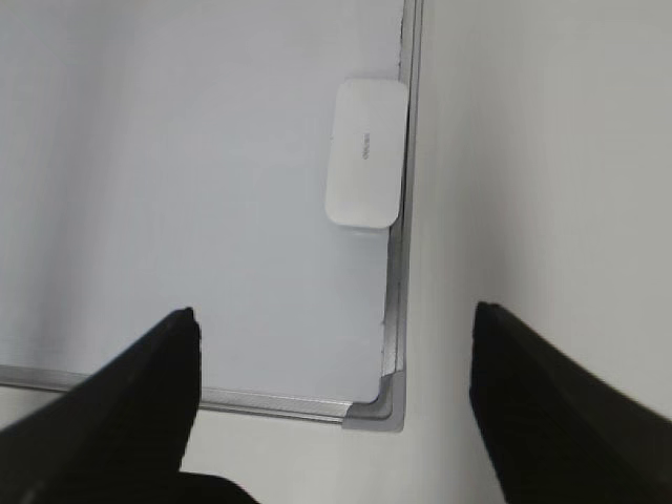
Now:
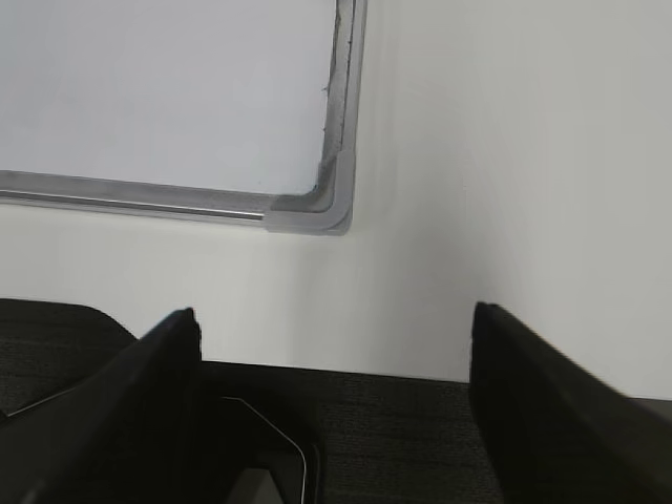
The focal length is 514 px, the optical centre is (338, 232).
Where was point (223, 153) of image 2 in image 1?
[310, 369]
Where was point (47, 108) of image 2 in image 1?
hidden
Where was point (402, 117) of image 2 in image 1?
[439, 339]
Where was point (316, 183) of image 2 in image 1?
[379, 393]
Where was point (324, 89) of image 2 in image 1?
[381, 323]
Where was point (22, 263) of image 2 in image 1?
hidden
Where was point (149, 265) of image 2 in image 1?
[262, 453]
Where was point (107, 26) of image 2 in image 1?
[225, 270]
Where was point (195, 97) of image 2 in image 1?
[289, 325]
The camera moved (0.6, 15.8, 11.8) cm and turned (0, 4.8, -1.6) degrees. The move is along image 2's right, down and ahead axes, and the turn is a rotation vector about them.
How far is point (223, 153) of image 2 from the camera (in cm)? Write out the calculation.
Same point in image 1: (310, 369)
Lens distortion: small
Without the rotation = (310, 369) rotated by (0, -4.8, 1.6) degrees = (263, 369)
Shift in y = 369 - 153 = 216 px
Pixels from centre = 369 - 232 = 137 px
Depth = (focal length × move down - pixels from centre × move ahead) / shift = (514 × 15.8 - 137 × 11.8) / 216 = (8121.2 - 1616.6) / 216 = 6504.6 / 216 = 30.1 cm
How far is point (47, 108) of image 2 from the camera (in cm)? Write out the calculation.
Same point in image 1: hidden, so can't triangulate
Estimated depth ≈ 31.2 cm
